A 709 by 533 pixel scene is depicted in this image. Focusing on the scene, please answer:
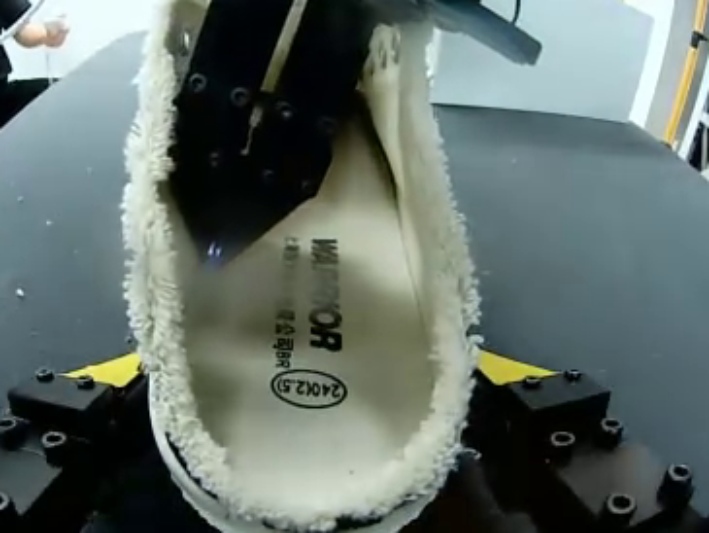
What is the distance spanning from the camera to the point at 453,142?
27.4cm

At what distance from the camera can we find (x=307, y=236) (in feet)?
0.438

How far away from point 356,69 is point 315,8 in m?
0.018

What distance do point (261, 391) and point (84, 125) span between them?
26.7cm

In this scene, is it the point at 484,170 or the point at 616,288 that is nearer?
the point at 616,288

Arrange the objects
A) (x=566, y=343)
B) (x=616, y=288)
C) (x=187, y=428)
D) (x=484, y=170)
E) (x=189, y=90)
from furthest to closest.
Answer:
(x=484, y=170) > (x=616, y=288) > (x=566, y=343) > (x=189, y=90) > (x=187, y=428)

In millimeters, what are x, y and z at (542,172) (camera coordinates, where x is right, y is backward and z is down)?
(132, -257, -61)

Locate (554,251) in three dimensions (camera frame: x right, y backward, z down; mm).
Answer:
(101, -190, -4)

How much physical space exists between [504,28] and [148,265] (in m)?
0.109

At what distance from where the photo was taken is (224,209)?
10.9 cm

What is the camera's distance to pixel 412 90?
0.330ft

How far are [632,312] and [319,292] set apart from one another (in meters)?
0.150

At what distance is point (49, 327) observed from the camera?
0.387ft

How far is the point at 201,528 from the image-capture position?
85 millimetres

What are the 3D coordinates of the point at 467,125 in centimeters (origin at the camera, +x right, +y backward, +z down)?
(9.1, -30.3, -10.8)

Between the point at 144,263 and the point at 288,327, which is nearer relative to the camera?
the point at 144,263

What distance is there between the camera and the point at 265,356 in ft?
0.324

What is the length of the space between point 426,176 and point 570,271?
122mm

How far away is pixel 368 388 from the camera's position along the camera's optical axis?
0.093 m

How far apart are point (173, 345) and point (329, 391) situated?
3.6 centimetres

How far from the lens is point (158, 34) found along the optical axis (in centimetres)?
8.9

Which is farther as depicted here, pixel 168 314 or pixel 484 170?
pixel 484 170

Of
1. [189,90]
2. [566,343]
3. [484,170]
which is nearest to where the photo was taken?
[189,90]
